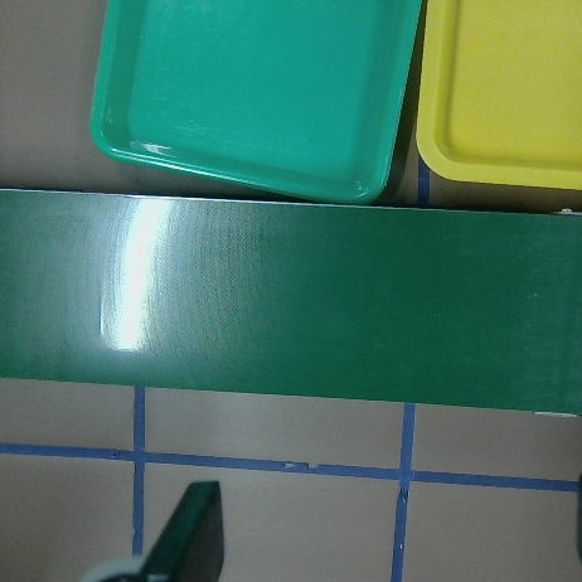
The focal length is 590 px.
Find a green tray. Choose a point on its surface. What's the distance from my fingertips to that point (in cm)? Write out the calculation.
Where the fingertips would meet: pixel (395, 490), depth ≈ 16.0 cm
Green tray: pixel (265, 83), depth ≈ 50.0 cm
Forward = object depth - fingertip depth = 50.0 - 16.0 = 34.0 cm
Right of the fingertips ≈ -8.7 cm
Down from the fingertips ≈ -22.5 cm
Distance = √(forward² + right² + down²) = √(34.0² + (-8.7)² + (-22.5)²) = 41.7 cm
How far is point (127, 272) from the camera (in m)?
0.452
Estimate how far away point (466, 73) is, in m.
0.490
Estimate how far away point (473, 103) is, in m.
0.493
